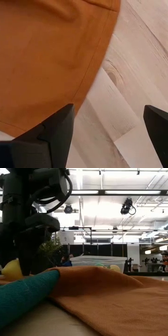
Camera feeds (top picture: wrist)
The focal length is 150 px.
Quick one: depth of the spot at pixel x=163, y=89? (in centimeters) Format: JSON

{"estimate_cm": 20.5}

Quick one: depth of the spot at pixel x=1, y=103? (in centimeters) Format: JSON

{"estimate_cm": 20.9}

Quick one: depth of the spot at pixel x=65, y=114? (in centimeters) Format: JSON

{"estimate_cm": 8.5}

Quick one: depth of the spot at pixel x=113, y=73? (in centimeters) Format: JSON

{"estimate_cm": 21.3}

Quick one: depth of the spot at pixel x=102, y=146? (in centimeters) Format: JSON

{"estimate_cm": 19.8}

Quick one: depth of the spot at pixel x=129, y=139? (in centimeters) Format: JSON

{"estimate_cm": 19.7}

